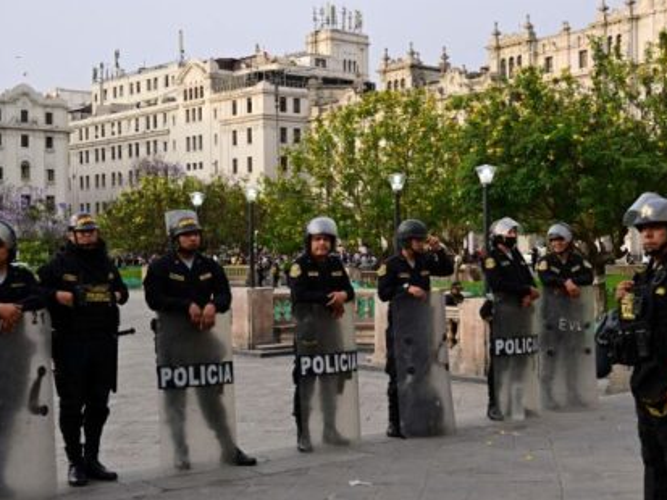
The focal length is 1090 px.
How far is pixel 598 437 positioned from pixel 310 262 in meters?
3.04

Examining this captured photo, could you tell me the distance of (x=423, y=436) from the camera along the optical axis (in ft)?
33.1

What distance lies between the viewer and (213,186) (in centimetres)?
6940

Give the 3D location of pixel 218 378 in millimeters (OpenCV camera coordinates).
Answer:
(-909, 1024, 8852)

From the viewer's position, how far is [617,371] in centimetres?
1350

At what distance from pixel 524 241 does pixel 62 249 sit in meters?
68.8

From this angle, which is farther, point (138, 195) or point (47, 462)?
point (138, 195)

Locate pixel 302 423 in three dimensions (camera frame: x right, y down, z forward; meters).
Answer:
(-0.26, 1.50, 9.55)

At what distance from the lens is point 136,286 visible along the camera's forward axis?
5053 cm

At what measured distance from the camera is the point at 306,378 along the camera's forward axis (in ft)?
31.3

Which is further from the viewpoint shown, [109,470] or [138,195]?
[138,195]

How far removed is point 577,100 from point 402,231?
60.0ft

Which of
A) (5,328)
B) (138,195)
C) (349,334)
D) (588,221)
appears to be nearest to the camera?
(5,328)

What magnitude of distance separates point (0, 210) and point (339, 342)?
2648 inches

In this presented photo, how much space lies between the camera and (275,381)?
53.5ft

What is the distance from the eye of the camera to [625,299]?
611 centimetres

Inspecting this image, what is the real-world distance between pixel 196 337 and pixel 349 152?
33.7 metres

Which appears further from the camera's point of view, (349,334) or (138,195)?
(138,195)

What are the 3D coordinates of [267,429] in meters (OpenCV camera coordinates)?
(-0.70, 1.93, 11.86)

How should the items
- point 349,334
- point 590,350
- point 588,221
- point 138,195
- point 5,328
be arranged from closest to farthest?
point 5,328, point 349,334, point 590,350, point 588,221, point 138,195

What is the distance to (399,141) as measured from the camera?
4186 centimetres

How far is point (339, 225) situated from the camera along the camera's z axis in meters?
41.4

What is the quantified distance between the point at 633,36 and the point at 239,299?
5101cm
